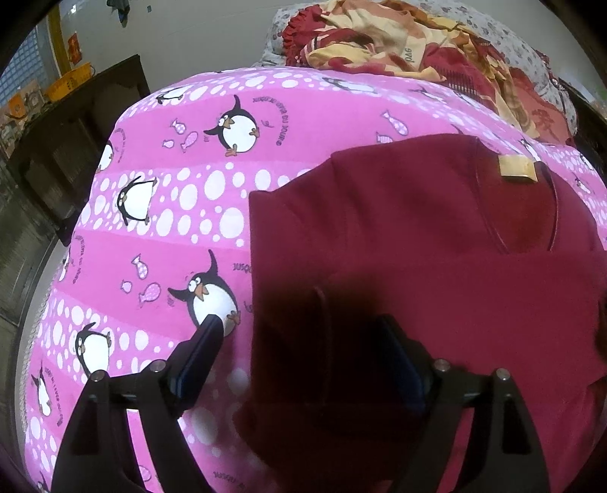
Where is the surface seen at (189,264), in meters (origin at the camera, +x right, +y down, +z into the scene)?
(-0.079, 0.006, 0.153)

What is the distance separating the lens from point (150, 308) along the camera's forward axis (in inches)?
5.42

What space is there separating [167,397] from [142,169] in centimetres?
21.4

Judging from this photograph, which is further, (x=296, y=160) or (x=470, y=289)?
(x=296, y=160)

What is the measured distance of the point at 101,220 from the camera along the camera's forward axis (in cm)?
17.2

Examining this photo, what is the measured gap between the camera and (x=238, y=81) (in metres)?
0.18

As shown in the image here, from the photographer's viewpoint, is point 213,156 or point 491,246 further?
point 213,156

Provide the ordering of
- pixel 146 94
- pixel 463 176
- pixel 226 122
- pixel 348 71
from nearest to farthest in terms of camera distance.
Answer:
pixel 463 176, pixel 226 122, pixel 348 71, pixel 146 94

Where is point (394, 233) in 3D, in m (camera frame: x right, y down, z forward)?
(0.058, -0.013, 0.137)

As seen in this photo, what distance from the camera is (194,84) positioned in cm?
19.5

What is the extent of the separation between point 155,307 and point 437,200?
208 mm

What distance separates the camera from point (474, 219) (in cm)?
13.1

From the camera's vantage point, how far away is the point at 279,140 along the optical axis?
16.3 cm

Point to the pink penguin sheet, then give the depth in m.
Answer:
[171,228], 0.165 m

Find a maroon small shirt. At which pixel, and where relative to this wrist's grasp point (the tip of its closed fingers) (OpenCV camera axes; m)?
[436,247], offset (0.087, -0.040, 0.000)

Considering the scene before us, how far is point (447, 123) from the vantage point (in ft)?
0.50

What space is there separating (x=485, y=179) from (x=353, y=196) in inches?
4.44

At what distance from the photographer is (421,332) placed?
0.11m

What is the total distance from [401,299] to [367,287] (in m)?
0.02
